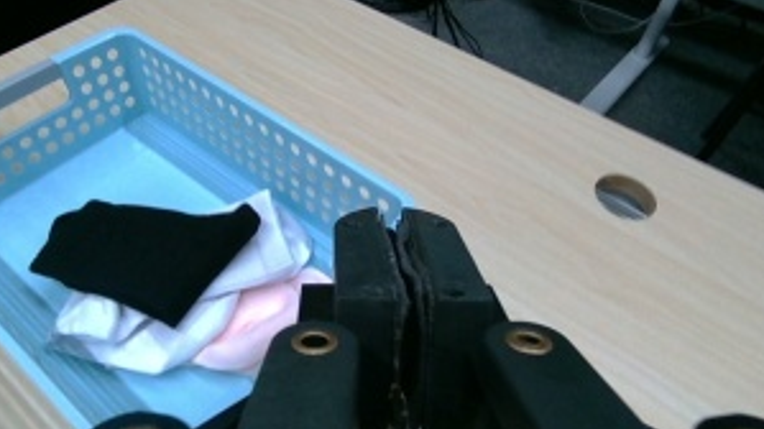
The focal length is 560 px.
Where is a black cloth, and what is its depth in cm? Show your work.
Position in the image: (136, 254)
Edges: (34, 258), (226, 264)
Span in pixels = √((226 - 34)² + (264 - 258)²) = 192 px
True span ≈ 12.7 cm
Distance from the camera = focal length · true span / span in pixels = 560 · 12.7 / 192 = 37.0 cm
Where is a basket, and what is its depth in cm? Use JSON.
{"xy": [152, 136], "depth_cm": 47.5}
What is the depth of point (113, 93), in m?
0.457
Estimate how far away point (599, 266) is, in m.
0.412
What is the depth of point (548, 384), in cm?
6.3
